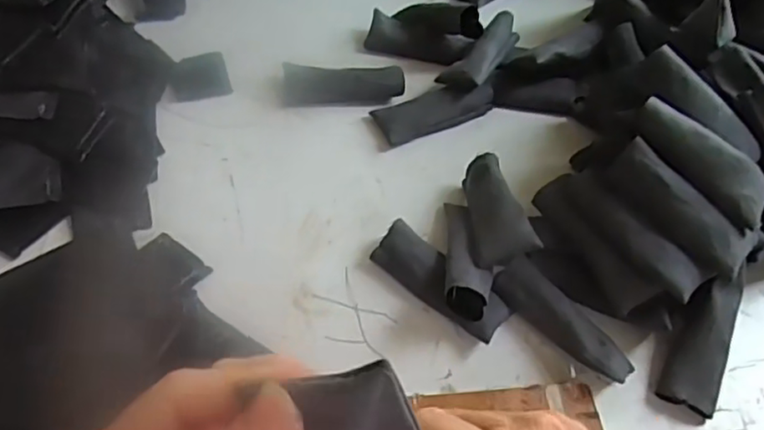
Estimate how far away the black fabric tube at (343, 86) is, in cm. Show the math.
Opposite edges: (283, 84), (404, 84)
Real span ≈ 10.7 cm
Span in the image = 404 - 283 = 121 px
Focal length ≈ 620 px
Distance = focal length · real span / span in the image = 620 · 10.7 / 121 = 54.8 cm
